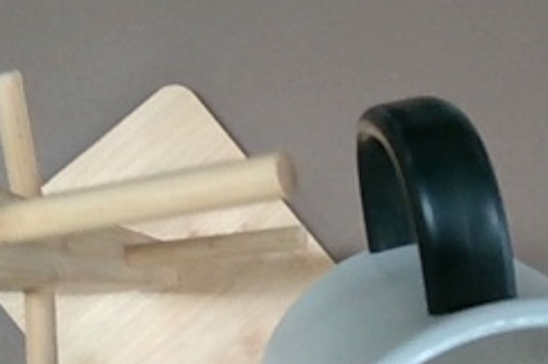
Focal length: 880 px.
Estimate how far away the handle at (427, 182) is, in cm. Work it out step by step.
Physical size ≈ 4.1 cm
Edge pixels: (411, 98), (453, 312)
Apparent size = √((453 − 411)² + (312 − 98)²) = 218 px
Distance = focal length × physical size / apparent size = 880 × 4.1 / 218 = 16.6 cm
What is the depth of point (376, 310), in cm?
17.4
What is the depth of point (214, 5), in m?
0.519
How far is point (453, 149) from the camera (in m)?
0.156
